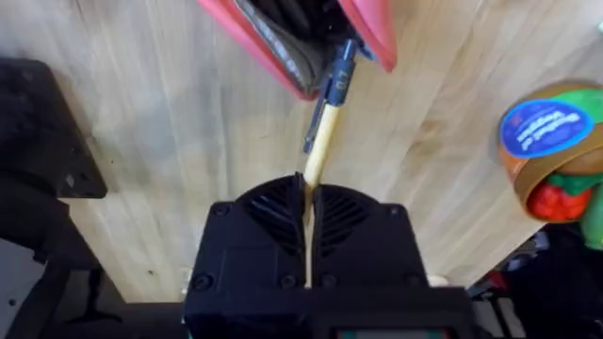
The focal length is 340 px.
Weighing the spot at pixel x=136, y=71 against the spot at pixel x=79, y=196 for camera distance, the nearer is the spot at pixel x=136, y=71.
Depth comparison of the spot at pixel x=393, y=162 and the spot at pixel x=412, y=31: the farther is the spot at pixel x=393, y=162.
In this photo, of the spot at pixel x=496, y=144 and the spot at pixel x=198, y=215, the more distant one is the spot at pixel x=198, y=215.
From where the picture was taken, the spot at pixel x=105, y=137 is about 38 centimeters away.
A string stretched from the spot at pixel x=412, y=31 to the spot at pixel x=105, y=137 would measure 34 centimeters.
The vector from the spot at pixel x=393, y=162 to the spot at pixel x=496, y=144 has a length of 13 centimeters.
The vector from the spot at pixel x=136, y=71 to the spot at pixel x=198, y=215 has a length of 25 centimeters.
